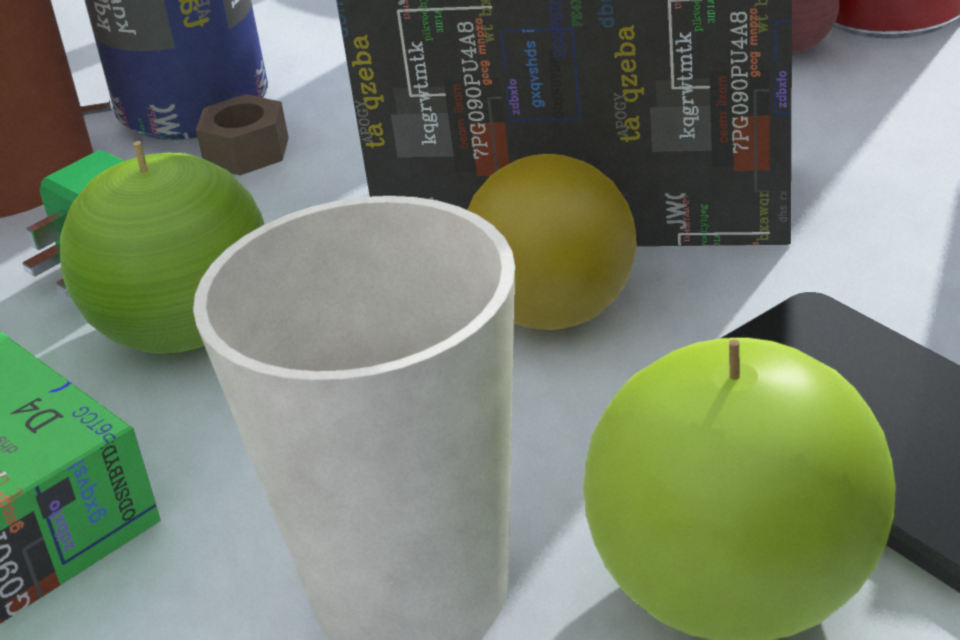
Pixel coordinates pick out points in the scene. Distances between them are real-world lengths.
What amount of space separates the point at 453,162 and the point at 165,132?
16.1cm

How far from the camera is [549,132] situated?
54.4 centimetres

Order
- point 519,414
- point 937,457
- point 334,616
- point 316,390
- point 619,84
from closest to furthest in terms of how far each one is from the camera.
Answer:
point 316,390
point 334,616
point 937,457
point 519,414
point 619,84

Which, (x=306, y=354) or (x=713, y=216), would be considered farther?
(x=713, y=216)

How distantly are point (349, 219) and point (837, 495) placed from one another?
139 millimetres

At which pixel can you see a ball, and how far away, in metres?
(560, 237), 0.494 metres

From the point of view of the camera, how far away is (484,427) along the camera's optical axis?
38.0 centimetres

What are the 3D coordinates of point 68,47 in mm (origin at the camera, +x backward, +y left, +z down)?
(-756, 193, -128)

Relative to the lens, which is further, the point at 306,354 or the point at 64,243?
the point at 64,243

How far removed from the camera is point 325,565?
397 millimetres

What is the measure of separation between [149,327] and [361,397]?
0.586 feet

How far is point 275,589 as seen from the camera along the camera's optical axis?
17.54 inches

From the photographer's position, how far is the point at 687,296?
538 mm

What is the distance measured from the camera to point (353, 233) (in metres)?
0.413

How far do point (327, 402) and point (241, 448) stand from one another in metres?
0.150

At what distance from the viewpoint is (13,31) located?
600mm

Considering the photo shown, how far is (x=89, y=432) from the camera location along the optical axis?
0.452 metres

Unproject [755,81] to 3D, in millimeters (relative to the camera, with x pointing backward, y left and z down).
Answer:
(-522, -89, -77)
